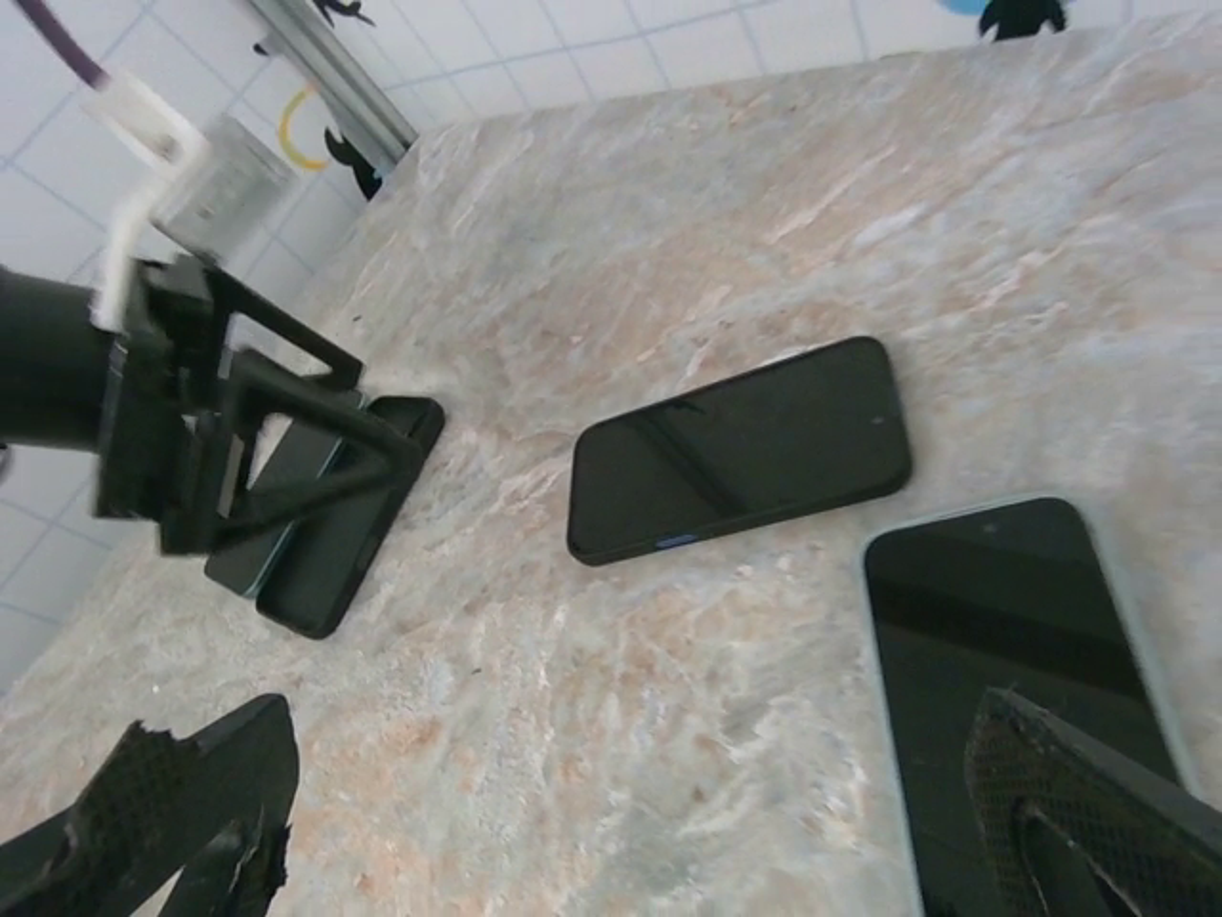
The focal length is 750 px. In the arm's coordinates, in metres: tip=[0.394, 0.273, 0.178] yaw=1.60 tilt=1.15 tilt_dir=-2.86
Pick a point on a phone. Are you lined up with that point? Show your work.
Phone: pixel (795, 438)
Spot straight below the gripper: (914, 875)
Error right in the picture ≈ -0.012 m
Error up in the picture ≈ 0.155 m
Picture right, in the arm's axes = (cos(yaw), sin(yaw)) = (cos(1.60), sin(1.60)) = (-0.029, 1.000)
Picture up, in the arm's axes = (-sin(yaw), cos(yaw)) = (-1.000, -0.029)
Move = error right · picture right + error up · picture up = -0.012 · (-0.029, 1.000) + 0.155 · (-1.000, -0.029) = (-0.155, -0.016) m
Target = tip + move = (0.394, 0.273) + (-0.155, -0.016) = (0.239, 0.257) m
Distance to move = √((-0.155)² + (-0.016)²) = 0.156 m
Lined up (within 0.02 m)? 0.156 ≥ 0.02, so no
